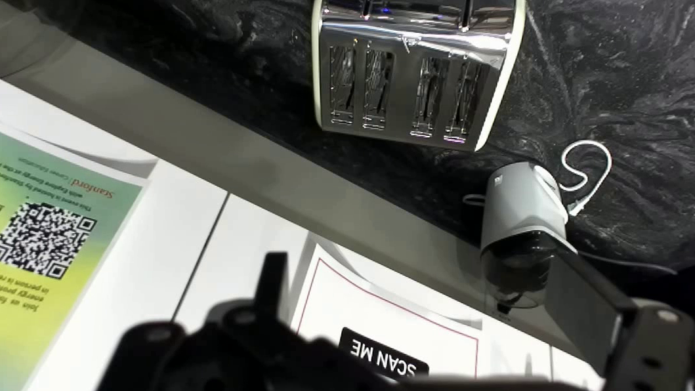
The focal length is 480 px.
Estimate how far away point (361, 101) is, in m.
0.740
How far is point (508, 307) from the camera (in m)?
0.998
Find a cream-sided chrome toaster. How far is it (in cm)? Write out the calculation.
Location: (417, 38)
Endpoints: (313, 64), (513, 64)
Apparent size = 513 − 313 = 200 px
Physical size ≈ 26.9 cm
Depth = focal length × physical size / apparent size = 480 × 26.9 / 200 = 64.6 cm
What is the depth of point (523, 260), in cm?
90.3
